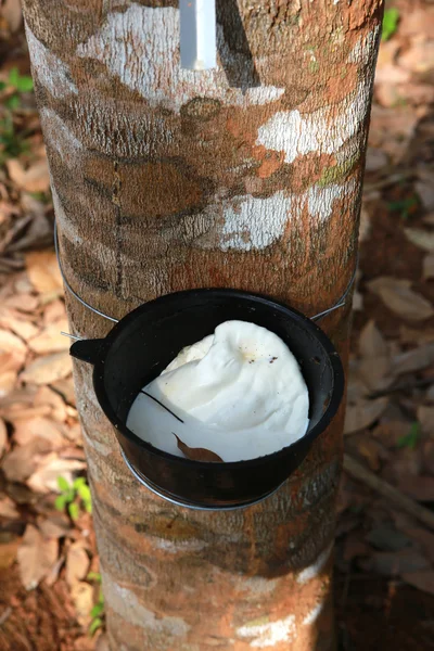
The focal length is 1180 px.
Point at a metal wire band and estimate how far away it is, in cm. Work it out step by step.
Location: (117, 320)
Edges: (63, 279), (345, 301)
Apparent span = √((345 − 63)² + (301 − 279)²) = 283 px
Real span ≈ 19.3 cm
Depth = focal length × real span ÷ apparent span = 1180 × 19.3 ÷ 283 = 80.5 cm
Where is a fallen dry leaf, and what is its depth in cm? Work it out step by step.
Location: (36, 557)
Edges: (30, 589), (39, 532)
Apparent span = √((39 − 30)² + (589 − 532)²) = 58 px
Real span ≈ 5.9 cm
Depth = focal length × real span ÷ apparent span = 1180 × 5.9 ÷ 58 = 120.0 cm
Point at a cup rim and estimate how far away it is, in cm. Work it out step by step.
Location: (221, 294)
Edges: (93, 372), (343, 383)
Apparent span = √((343 − 93)² + (383 − 372)²) = 250 px
Real span ≈ 14.5 cm
Depth = focal length × real span ÷ apparent span = 1180 × 14.5 ÷ 250 = 68.4 cm
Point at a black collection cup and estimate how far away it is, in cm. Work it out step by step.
Location: (164, 345)
Edges: (71, 352), (329, 421)
Apparent span = √((329 − 71)² + (421 − 352)²) = 267 px
Real span ≈ 16.1 cm
Depth = focal length × real span ÷ apparent span = 1180 × 16.1 ÷ 267 = 71.2 cm
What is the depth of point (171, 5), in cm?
64.2
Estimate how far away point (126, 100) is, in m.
0.683
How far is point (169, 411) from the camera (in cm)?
71.4
